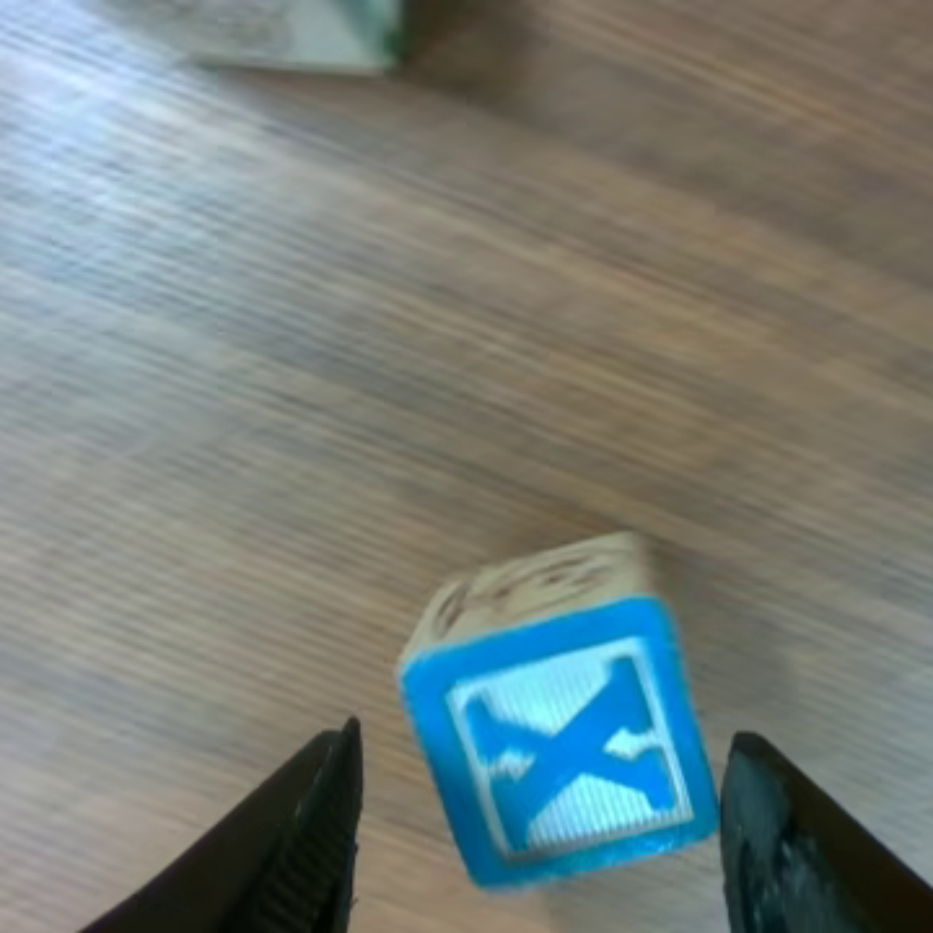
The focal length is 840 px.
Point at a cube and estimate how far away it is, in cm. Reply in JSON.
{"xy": [540, 662], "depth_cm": 8.2}
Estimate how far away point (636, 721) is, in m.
0.082
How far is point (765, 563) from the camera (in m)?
0.120
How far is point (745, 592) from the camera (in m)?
0.121
